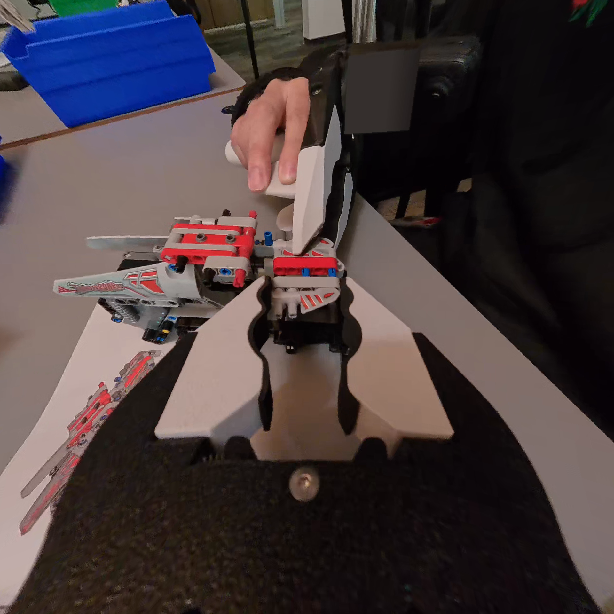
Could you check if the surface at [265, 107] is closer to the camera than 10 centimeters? no
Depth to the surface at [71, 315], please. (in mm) 232 millimeters from the camera.
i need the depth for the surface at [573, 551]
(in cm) About 13.1 centimeters from the camera.
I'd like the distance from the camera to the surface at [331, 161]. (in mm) Around 167 millimeters.
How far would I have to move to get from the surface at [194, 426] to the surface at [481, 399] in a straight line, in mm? Roughly 76 millimeters.
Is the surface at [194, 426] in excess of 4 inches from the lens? no
